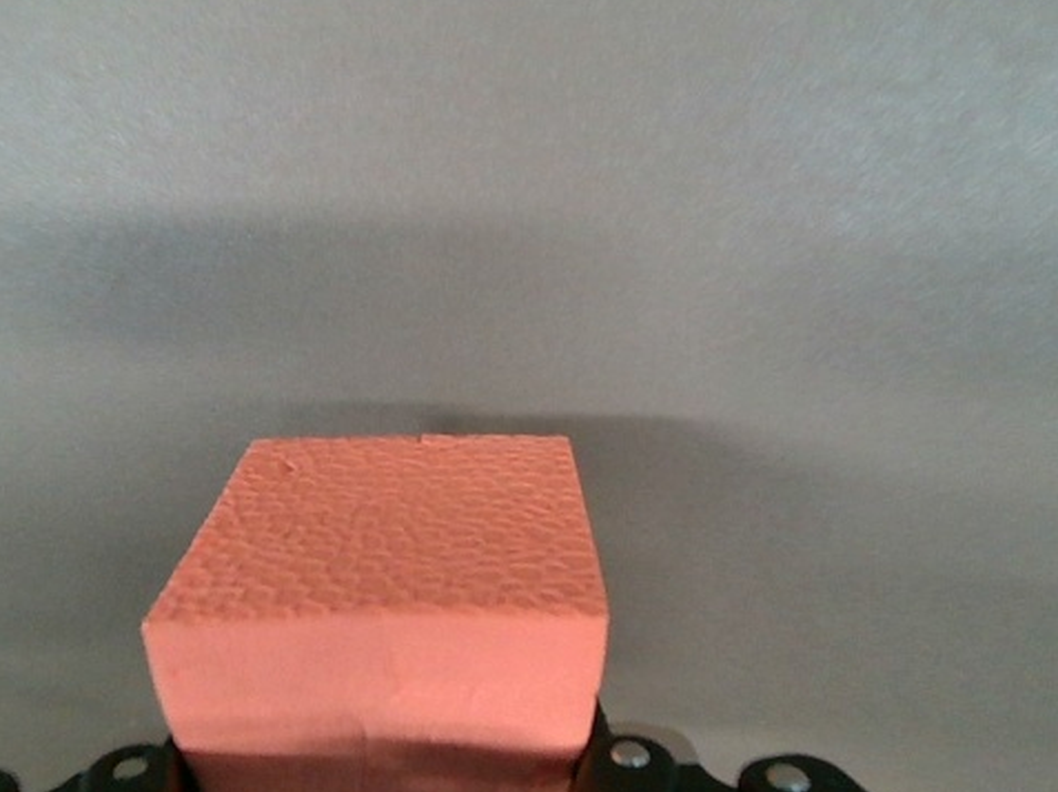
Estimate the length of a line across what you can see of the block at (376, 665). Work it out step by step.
True span: about 5.9 cm
Edge pixels: (149, 665), (602, 665)
Apparent span = 602 - 149 = 453 px
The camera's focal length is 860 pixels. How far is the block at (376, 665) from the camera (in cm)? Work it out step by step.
Depth = focal length * true span / apparent span = 860 * 5.9 / 453 = 11.2 cm
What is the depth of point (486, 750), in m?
0.12
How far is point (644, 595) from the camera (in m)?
0.20
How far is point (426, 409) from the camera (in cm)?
20.3
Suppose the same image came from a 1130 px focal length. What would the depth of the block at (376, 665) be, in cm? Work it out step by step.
Depth = focal length * true span / apparent span = 1130 * 5.9 / 453 = 14.7 cm
